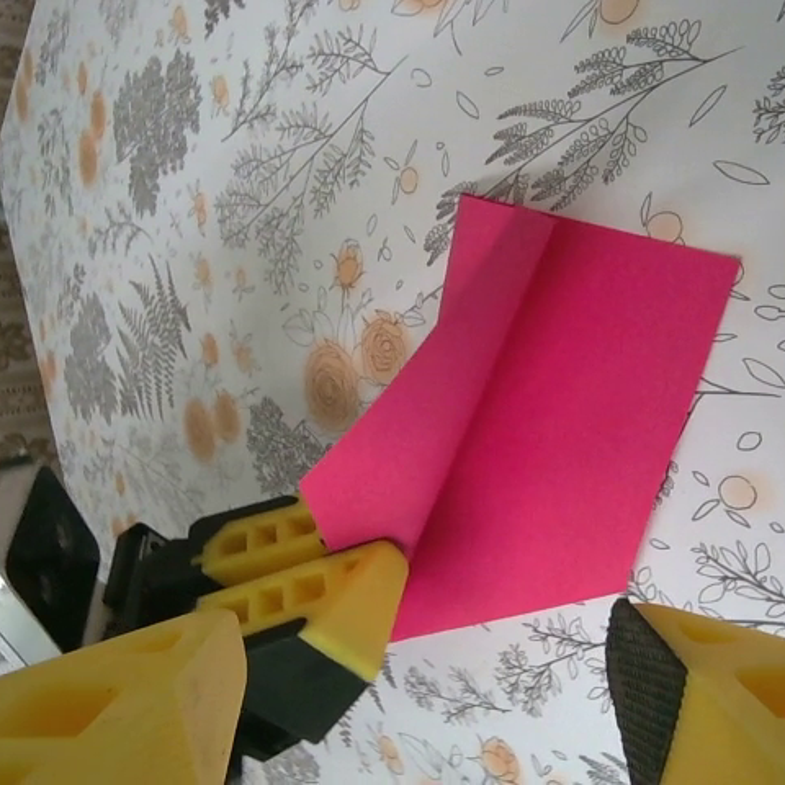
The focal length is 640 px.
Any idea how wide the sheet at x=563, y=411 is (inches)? 3.1
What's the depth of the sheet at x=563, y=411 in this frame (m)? 0.185
